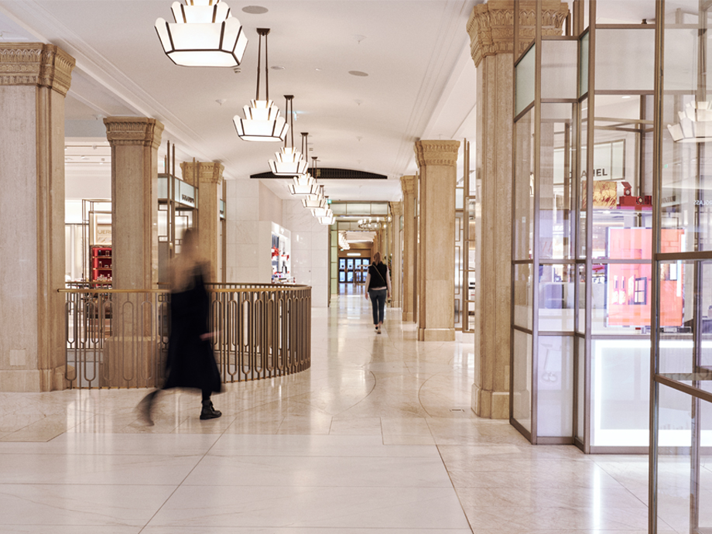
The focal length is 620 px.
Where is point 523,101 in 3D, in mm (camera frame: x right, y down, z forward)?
(1452, -1432, 5370)

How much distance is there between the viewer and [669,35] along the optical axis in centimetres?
247

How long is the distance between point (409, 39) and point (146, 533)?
19.6 feet

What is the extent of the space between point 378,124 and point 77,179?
32.1ft

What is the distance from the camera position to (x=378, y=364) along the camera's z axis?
9265 millimetres

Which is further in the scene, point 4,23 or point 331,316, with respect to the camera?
point 331,316

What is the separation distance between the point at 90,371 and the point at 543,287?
28.9 ft

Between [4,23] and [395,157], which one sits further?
[395,157]

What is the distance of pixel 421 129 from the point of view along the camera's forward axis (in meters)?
11.7

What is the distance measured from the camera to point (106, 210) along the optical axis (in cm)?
1713

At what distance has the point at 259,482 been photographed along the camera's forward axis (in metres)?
3.97

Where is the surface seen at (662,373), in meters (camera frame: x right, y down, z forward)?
(1.22, 0.42, 2.47)

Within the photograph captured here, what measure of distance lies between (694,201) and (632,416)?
9.12 feet

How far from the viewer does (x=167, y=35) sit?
4868 mm

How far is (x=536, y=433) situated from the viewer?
4.92m

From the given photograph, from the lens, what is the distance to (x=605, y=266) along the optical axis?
469 centimetres

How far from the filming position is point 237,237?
736 inches

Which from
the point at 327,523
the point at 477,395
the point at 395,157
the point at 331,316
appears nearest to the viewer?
the point at 327,523

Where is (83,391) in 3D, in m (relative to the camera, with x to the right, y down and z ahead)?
(-3.17, 1.45, 7.22)

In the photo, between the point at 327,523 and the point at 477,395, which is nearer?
the point at 327,523

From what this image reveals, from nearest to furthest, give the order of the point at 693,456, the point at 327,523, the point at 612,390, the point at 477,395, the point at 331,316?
the point at 693,456 → the point at 327,523 → the point at 612,390 → the point at 477,395 → the point at 331,316

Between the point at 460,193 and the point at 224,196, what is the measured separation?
7.08 meters

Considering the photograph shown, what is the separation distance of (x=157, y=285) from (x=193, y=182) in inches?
200
